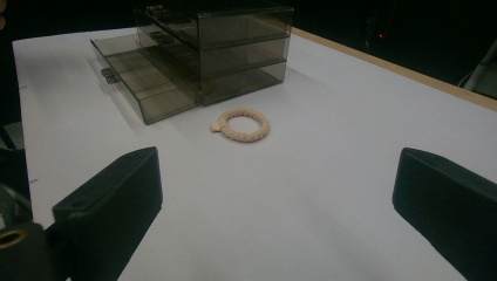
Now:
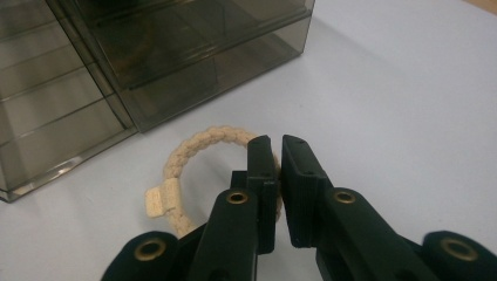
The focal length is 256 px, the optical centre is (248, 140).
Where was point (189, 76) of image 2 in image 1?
[229, 80]
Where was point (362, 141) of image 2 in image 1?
[311, 113]
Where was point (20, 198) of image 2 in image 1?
[151, 124]
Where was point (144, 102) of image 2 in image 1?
[209, 88]
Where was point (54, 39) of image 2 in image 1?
[151, 72]
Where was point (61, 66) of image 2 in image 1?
[157, 82]
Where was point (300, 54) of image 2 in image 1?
[282, 82]
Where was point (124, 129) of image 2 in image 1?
[194, 103]
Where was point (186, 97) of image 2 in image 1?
[226, 91]
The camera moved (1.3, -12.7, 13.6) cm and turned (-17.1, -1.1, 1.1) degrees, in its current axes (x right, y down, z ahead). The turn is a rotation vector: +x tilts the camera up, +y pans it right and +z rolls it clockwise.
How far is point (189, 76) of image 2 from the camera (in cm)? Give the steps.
In image 1: (229, 80)
Lens distortion: small
Corrected for the turn = (229, 80) rotated by (17.1, 1.1, -1.1) degrees = (230, -9)
Disparity in y = -9 - 76 = -85 px
Pixels from centre = -9 - 140 = -149 px
Depth = (focal length * move down - pixels from centre * move ahead) / disparity = (256 * (-12.7) - (-149) * 13.6) / (-85) = (-3251.2 - (-2026.4)) / (-85) = -1224.8 / (-85) = 14.4 cm
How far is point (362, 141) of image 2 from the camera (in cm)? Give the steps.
In image 1: (311, 113)
Lens distortion: small
Corrected for the turn = (311, 113) rotated by (17.1, 1.1, -1.1) degrees = (320, 29)
Disparity in y = 29 - 141 = -112 px
Pixels from centre = 29 - 140 = -111 px
Depth = (focal length * move down - pixels from centre * move ahead) / disparity = (256 * (-12.7) - (-111) * 13.6) / (-112) = (-3251.2 - (-1509.6)) / (-112) = -1741.6 / (-112) = 15.5 cm
